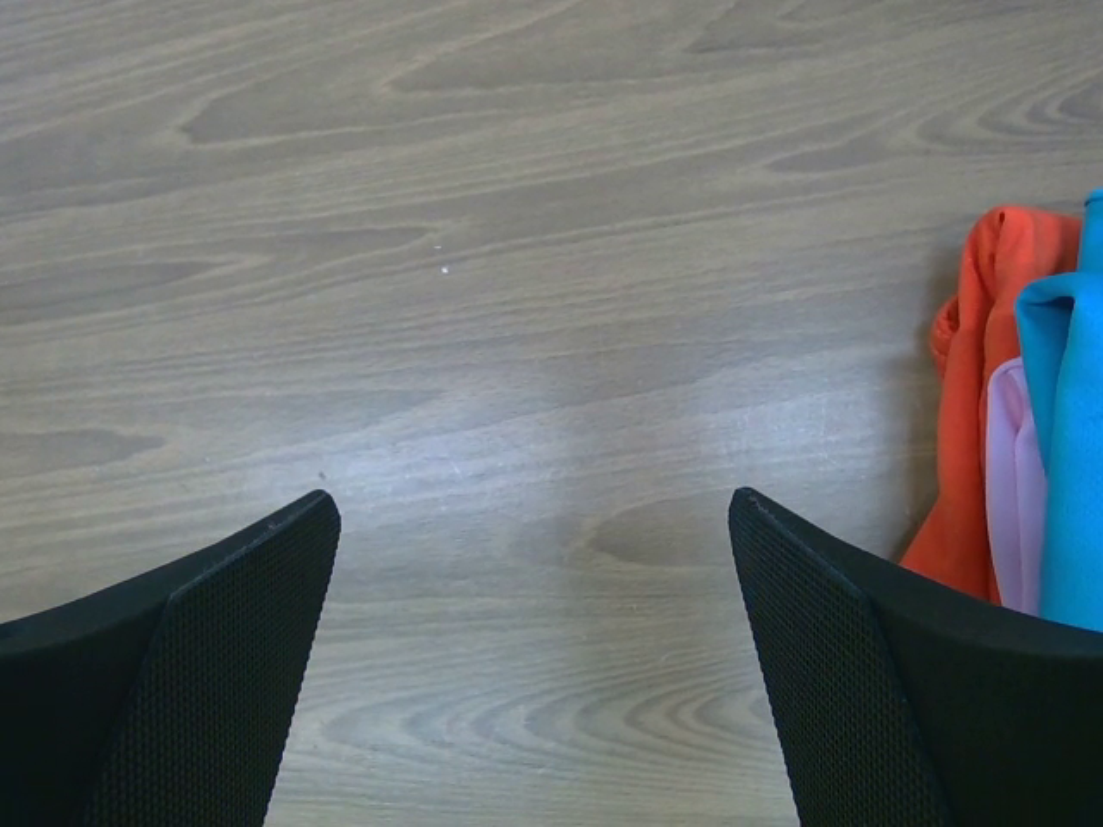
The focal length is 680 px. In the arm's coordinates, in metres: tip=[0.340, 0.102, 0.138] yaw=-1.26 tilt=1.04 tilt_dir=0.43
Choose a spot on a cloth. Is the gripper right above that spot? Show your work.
Cloth: pixel (1017, 245)
Spot straight below the gripper: (598, 513)
Gap right in the image ≈ 0.142 m
Gap up in the image ≈ 0.083 m
Image right, in the arm's axes = (cos(yaw), sin(yaw)) = (cos(-1.26), sin(-1.26)) = (0.306, -0.952)
Image up, in the arm's axes = (-sin(yaw), cos(yaw)) = (0.952, 0.306)
Move = gap right * image right + gap up * image up = 0.142 * (0.306, -0.952) + 0.083 * (0.952, 0.306) = (0.122, -0.110) m
Target = tip + move = (0.340, 0.102) + (0.122, -0.110) = (0.462, -0.008) m
Distance to move = sqrt(0.122^2 + (-0.110)^2) = 0.164 m
Lined up (within 0.02 m)? 0.164 >= 0.02, so no
